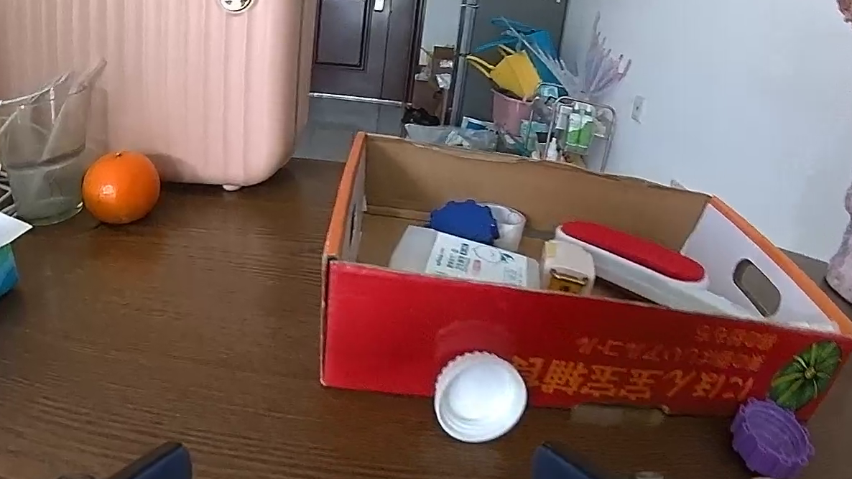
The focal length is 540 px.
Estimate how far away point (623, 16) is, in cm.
174.0
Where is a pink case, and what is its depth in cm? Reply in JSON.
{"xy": [159, 51], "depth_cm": 38.7}
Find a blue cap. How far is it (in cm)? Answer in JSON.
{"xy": [465, 221], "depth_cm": 38.1}
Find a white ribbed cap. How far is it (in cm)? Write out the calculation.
Position in the image: (480, 394)
Endpoints: (433, 397), (527, 397)
Size in pixels = 527 - 433 = 94 px
True size: about 4.4 cm
Distance from the camera = focal length * true size / size in pixels = 540 * 4.4 / 94 = 25.3 cm
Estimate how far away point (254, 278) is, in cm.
35.3
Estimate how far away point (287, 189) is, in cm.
48.5
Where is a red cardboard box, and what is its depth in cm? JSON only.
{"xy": [583, 340], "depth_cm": 23.8}
